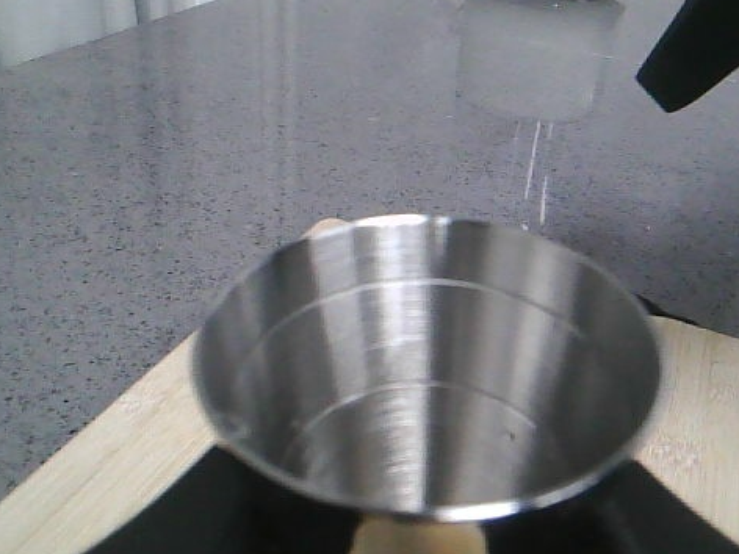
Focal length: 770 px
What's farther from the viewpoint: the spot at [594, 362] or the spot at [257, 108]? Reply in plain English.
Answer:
It's the spot at [257, 108].
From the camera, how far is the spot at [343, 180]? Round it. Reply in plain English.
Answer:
About 49 centimeters from the camera.
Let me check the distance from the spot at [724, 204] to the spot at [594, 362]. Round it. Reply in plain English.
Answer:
Around 44 centimeters.
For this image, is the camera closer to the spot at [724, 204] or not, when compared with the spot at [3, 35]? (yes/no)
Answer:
Yes
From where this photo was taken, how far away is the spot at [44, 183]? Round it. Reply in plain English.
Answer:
About 46 centimeters.
